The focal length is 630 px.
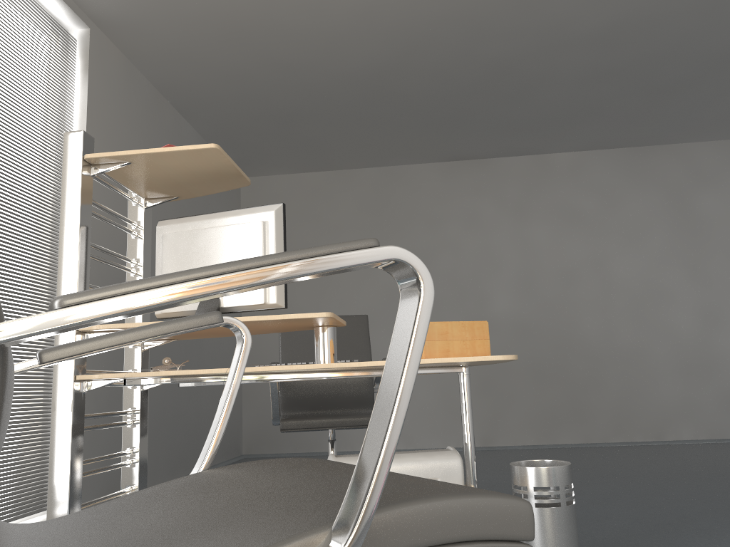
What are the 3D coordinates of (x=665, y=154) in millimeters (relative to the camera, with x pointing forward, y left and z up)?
(6511, -3095, 1222)

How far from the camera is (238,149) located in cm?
618

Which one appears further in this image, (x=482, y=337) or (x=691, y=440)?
(x=691, y=440)

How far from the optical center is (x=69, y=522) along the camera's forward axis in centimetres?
81

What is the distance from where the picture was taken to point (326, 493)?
26.3 inches

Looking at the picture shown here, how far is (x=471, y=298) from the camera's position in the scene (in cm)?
648

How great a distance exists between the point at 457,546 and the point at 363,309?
5.98 metres

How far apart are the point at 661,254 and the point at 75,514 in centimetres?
646

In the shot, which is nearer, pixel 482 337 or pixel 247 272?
pixel 247 272

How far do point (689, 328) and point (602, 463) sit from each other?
2.09 metres

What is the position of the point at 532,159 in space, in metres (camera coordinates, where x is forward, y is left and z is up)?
(6.65, -1.77, 1.20)

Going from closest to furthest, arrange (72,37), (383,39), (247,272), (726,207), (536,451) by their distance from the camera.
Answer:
(247,272)
(72,37)
(383,39)
(536,451)
(726,207)

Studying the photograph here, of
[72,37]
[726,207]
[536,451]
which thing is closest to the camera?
[72,37]

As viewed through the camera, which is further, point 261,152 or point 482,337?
point 261,152

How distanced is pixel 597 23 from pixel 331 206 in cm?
334

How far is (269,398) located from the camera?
653 cm

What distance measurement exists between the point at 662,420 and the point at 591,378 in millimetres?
754

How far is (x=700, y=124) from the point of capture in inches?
238

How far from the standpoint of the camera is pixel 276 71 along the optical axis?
4.70 m

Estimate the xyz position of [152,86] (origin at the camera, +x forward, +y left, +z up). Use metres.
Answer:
(4.81, 1.62, 1.42)

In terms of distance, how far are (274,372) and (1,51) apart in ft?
7.77

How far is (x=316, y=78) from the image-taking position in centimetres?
483

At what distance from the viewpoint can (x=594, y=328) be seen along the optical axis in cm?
629
